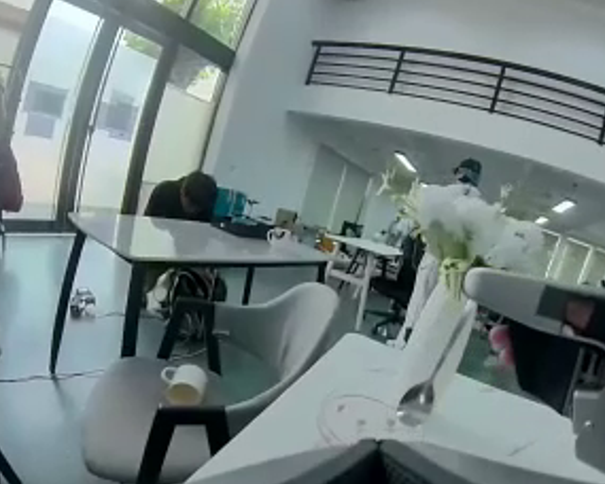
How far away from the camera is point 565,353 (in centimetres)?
15.5

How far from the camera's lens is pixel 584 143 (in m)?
2.939

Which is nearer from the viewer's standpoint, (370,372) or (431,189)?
(431,189)

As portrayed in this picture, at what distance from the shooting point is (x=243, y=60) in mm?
4397

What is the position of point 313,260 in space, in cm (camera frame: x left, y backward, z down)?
(-5.0, -157.9, 8.8)

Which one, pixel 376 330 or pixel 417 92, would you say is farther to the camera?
pixel 417 92

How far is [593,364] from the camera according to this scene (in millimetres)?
137

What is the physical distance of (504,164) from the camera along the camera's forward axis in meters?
4.003

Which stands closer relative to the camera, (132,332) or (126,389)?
(126,389)

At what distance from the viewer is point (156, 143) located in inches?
162.29

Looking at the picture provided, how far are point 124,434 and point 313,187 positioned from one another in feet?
20.421

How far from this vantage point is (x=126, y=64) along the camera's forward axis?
346.0cm

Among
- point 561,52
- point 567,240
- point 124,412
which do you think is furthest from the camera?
point 567,240

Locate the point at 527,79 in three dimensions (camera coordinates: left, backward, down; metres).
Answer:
(-2.863, -3.448, -2.289)

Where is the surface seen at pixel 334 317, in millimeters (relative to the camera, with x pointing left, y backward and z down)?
(-67, -688, 165)

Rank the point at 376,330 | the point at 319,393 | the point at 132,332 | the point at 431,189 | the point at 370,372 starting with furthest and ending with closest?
the point at 376,330 > the point at 132,332 > the point at 370,372 > the point at 319,393 > the point at 431,189

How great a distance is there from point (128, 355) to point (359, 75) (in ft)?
16.684

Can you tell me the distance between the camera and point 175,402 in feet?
2.341

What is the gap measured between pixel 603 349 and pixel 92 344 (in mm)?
2083

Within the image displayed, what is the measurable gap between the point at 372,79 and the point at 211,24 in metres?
2.442

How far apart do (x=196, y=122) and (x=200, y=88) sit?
469mm

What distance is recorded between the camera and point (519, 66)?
3.458m

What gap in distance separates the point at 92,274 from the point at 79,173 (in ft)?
5.070
